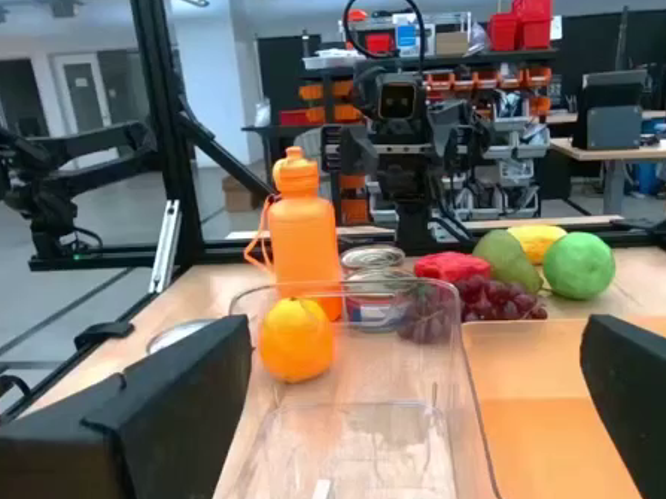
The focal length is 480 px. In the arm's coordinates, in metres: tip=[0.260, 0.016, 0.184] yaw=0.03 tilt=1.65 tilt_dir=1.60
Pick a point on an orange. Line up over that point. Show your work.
Orange: at (297, 334)
Where the gripper would land: below the picture
Error right in the picture ≈ -0.082 m
Error up in the picture ≈ 0.287 m
Picture right, in the arm's axes = (cos(yaw), sin(yaw)) = (cos(0.03), sin(0.03)) = (1.000, 0.030)
Picture up, in the arm's axes = (-sin(yaw), cos(yaw)) = (-0.030, 1.000)
Move = error right × picture right + error up × picture up = -0.082 × (1.000, 0.030) + 0.287 × (-0.030, 1.000) = (-0.091, 0.285) m
Goal = tip + move = (0.260, 0.016) + (-0.091, 0.285) = (0.169, 0.301) m
Length of the move = √((-0.091)² + 0.285²) = 0.299 m
Lined up before the move (within 0.02 m)? 0.299 ≥ 0.02, so no
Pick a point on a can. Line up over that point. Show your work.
Can: at (376, 300)
Where the gripper would land: below the picture
Error right in the picture ≈ -0.013 m
Error up in the picture ≈ 0.381 m
Picture right, in the arm's axes = (cos(yaw), sin(yaw)) = (cos(0.03), sin(0.03)) = (1.000, 0.030)
Picture up, in the arm's axes = (-sin(yaw), cos(yaw)) = (-0.030, 1.000)
Move = error right × picture right + error up × picture up = -0.013 × (1.000, 0.030) + 0.381 × (-0.030, 1.000) = (-0.024, 0.381) m
Goal = tip + move = (0.260, 0.016) + (-0.024, 0.381) = (0.236, 0.397) m
Length of the move = √((-0.024)² + 0.381²) = 0.382 m
Lined up before the move (within 0.02 m)? 0.382 ≥ 0.02, so no
